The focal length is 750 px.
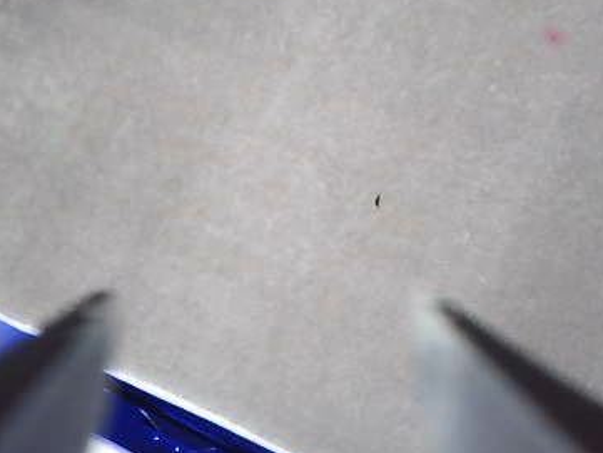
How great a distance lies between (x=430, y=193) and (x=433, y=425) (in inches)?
4.38

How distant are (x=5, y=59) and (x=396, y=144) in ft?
0.752

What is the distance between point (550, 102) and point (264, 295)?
178 mm

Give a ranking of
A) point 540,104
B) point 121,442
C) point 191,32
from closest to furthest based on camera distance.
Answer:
point 121,442, point 540,104, point 191,32

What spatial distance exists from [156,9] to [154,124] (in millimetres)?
74

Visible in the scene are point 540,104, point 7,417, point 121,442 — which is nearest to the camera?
point 7,417

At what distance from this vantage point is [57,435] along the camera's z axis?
10.3 cm

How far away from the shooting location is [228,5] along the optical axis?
1.391 ft

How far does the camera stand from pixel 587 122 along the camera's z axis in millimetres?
387

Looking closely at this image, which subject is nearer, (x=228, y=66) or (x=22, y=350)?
(x=22, y=350)

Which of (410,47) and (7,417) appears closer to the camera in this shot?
(7,417)

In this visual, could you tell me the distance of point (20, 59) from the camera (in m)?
0.424

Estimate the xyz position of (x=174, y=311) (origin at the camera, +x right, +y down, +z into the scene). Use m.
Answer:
(-0.063, 0.042, 0.377)

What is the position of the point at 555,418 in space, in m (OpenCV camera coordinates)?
(0.030, 0.023, 0.093)

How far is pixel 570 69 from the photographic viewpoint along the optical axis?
39.6cm

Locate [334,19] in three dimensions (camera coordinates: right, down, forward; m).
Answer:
(0.019, -0.117, 0.416)

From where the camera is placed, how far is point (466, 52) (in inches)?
15.90

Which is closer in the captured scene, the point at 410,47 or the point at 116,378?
the point at 116,378

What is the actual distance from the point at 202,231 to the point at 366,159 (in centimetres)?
9.3

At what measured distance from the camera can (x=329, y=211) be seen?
386 millimetres

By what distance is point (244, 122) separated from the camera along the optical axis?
15.85 inches

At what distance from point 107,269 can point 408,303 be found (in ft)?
0.499

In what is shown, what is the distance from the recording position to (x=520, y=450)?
0.314 ft
